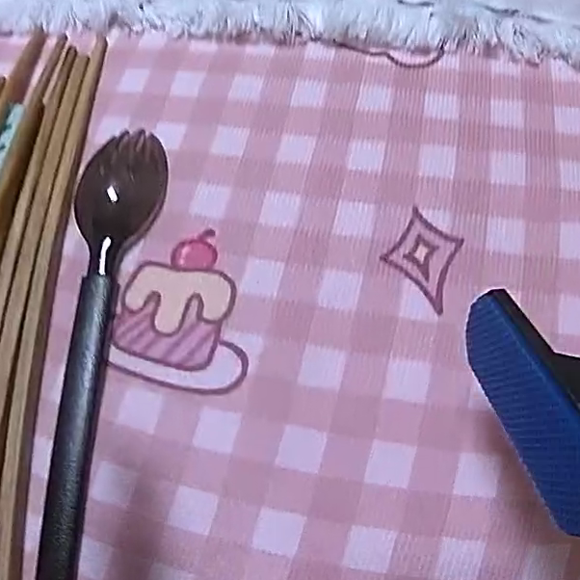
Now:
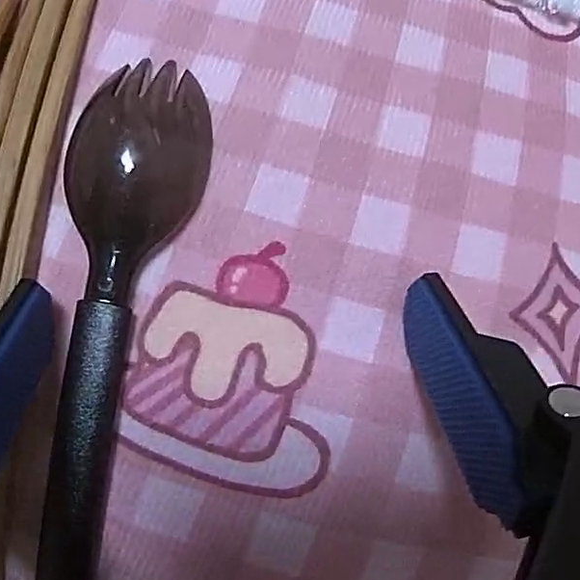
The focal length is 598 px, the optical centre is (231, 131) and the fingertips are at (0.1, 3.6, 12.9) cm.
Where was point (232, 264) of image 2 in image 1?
[181, 245]
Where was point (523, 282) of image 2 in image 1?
[390, 235]
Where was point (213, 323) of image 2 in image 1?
[169, 283]
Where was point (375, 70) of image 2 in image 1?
[276, 113]
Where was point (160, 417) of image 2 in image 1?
[135, 347]
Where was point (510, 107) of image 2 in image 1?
[377, 120]
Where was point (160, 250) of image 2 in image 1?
[135, 243]
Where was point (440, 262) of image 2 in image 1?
[324, 228]
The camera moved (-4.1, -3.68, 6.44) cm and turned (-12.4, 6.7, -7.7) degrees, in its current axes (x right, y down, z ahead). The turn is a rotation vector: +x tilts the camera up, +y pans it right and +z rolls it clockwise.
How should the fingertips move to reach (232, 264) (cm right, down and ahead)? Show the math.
Match in image 1: (181, 245)
Lens distortion: small
Corrected for the turn = (181, 245) rotated by (12.4, -6.7, 7.7) degrees = (105, 103)
Parallax in y = 103 - 264 = -161 px
Pixels from centre = 103 - 131 = -28 px
Depth = (focal length · move down - pixels from centre · move ahead) / parallax = (598 · (-3.68) - (-28) · 6.44) / (-161) = (-2200.64 - (-180.32)) / (-161) = -2020.32 / (-161) = 12.5 cm
Right of the camera = (x - centre x) · depth / focal length = (232 - 231) · 12.5 / 598 = 0.0 cm
Down from the camera = (y - centre y) · depth / focal length = (264 - 131) · 12.5 / 598 = 2.8 cm
From the fingertips = (right, down, depth) - fingertips = (0.0, 2.8, 12.5) - (0.1, 3.6, 12.9) = (-0.1, -0.8, -0.4) cm
Between the fingers? yes
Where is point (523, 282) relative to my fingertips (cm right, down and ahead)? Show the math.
Match in image 1: (390, 235)
Lens distortion: too large to triangulate
Depth ≈ 12.1 cm
Right of the camera ≈ 6.6 cm
Down from the camera ≈ 3.5 cm
From the fingertips = (right, down, depth) - fingertips = (6.6, 3.5, 12.1) - (0.1, 3.6, 12.9) = (6.5, -0.1, -0.8) cm
Between the fingers? no
